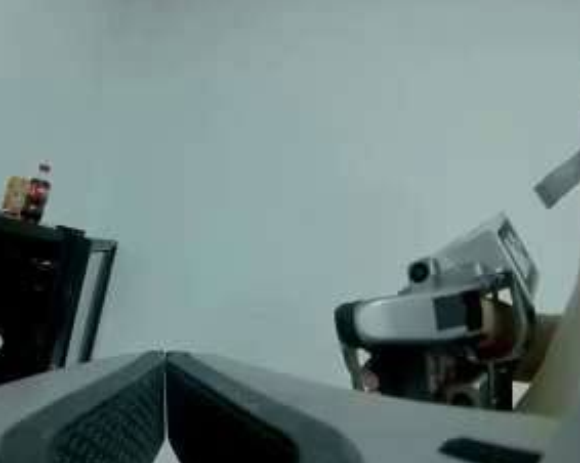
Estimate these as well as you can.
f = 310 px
[request] Pixel x=386, y=214 is how far from the camera?
1) 0.94 m
2) 0.37 m
3) 0.59 m
[reply] 1)
[request] Looking at this photo, what's the depth of pixel x=85, y=5?
1) 0.89 m
2) 0.42 m
3) 0.29 m
4) 0.61 m
[reply] 1)
[request] distance camera pixel x=437, y=101
1) 2.05 m
2) 0.98 m
[reply] 2)
